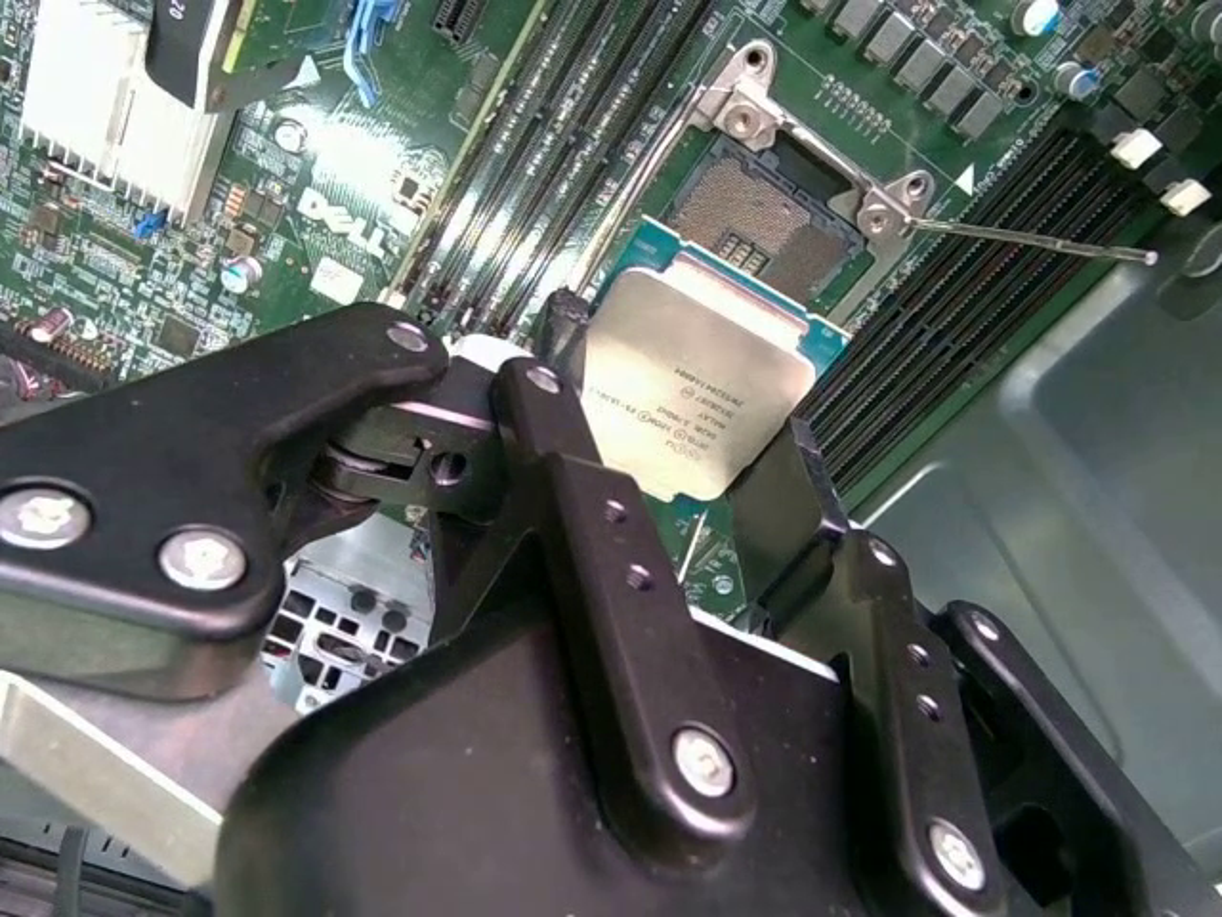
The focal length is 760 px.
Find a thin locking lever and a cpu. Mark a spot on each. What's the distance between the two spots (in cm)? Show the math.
Thin locking lever: pixel (1030, 239), depth ≈ 20.5 cm
Cpu: pixel (697, 392), depth ≈ 14.7 cm
Difference in the image plane ≈ 10.9 cm
Depth difference = 20.5 - 14.7 = 5.8 cm
Total distance = √(difference in the image plane² + depth difference²) = √(10.9² + 5.8²) = 12.3 cm
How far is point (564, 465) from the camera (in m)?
0.089
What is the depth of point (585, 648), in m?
0.070
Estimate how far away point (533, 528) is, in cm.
8.8
